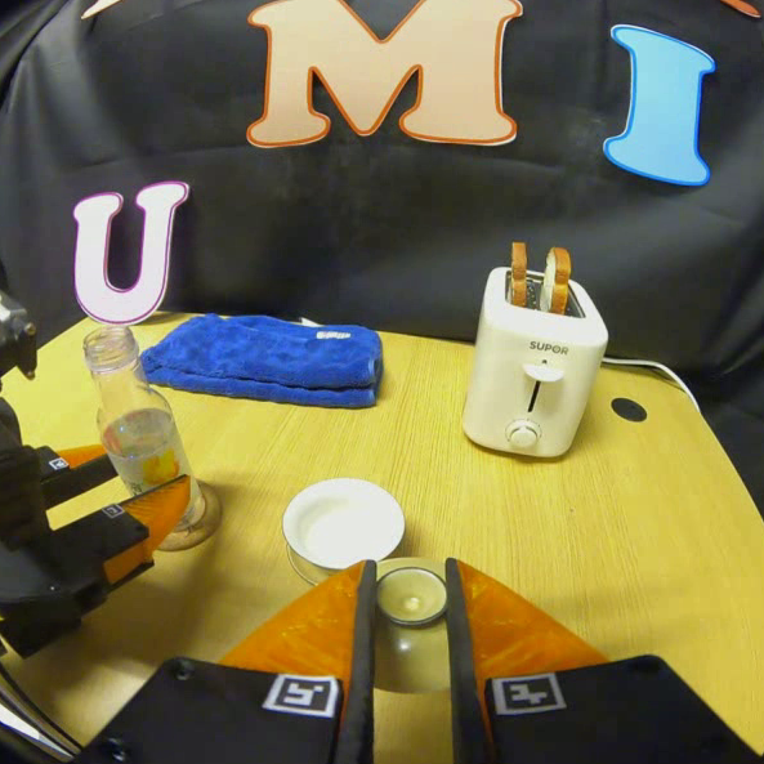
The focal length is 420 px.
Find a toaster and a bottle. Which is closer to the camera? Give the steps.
Toaster: at (540, 351), depth ≈ 36.7 cm
Bottle: at (133, 415), depth ≈ 23.7 cm
Depths: 23.7 < 36.7
Closer to the camera: bottle
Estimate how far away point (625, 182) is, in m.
0.458
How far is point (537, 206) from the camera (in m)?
0.521
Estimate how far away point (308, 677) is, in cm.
6.7
